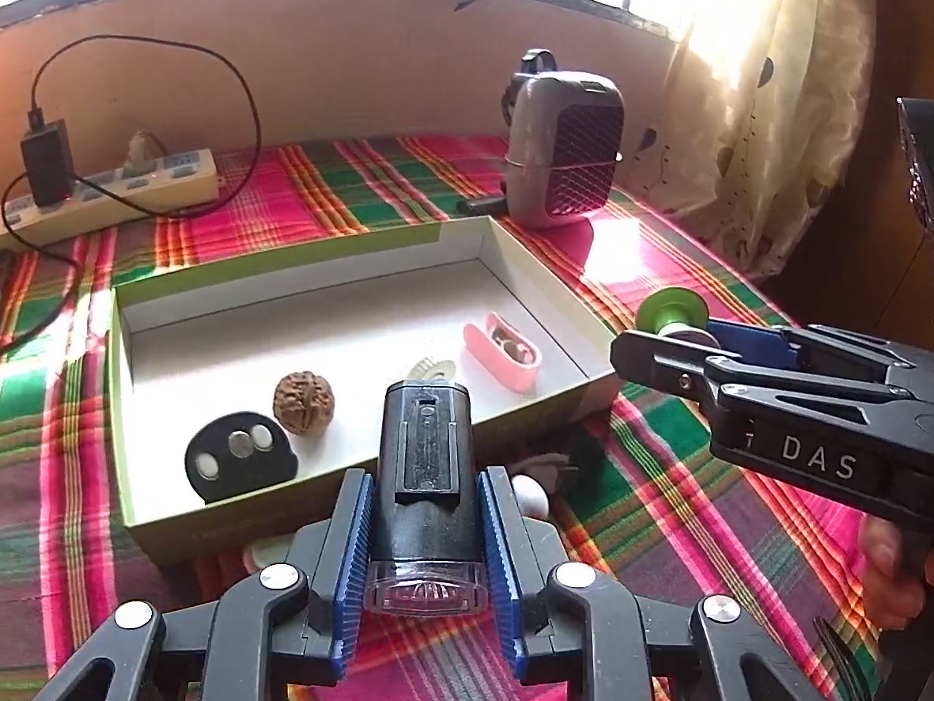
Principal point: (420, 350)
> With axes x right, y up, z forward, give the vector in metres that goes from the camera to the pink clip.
0.036, 0.008, 0.252
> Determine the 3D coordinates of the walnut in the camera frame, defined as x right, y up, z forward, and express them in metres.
-0.051, -0.016, 0.204
